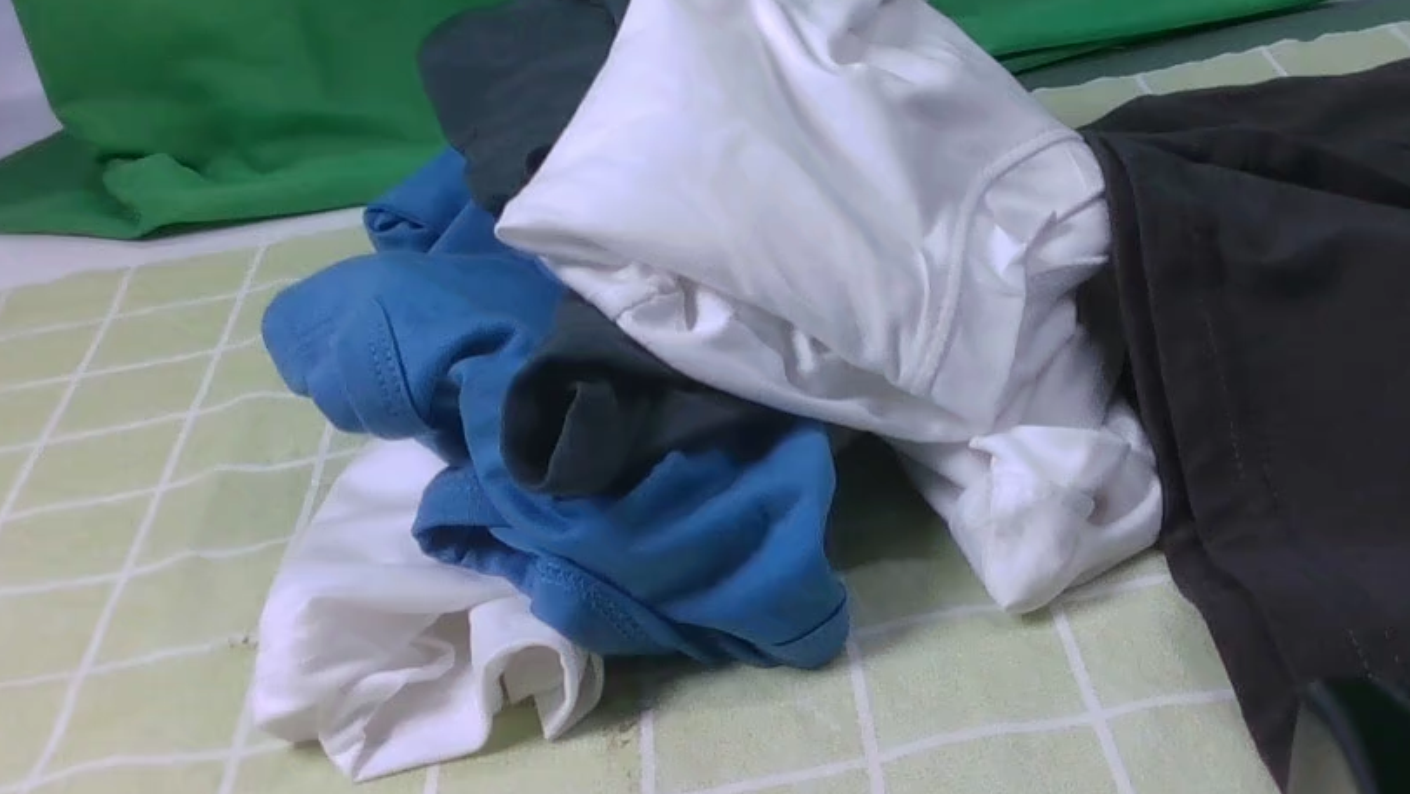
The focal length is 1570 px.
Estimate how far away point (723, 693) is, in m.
0.352
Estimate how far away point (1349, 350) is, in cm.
41.3
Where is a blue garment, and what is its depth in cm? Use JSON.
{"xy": [669, 570], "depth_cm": 33.6}
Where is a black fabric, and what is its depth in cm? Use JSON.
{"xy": [599, 408], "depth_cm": 33.3}
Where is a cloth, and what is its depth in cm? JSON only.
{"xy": [808, 199], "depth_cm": 36.8}
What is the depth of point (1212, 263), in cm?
41.5
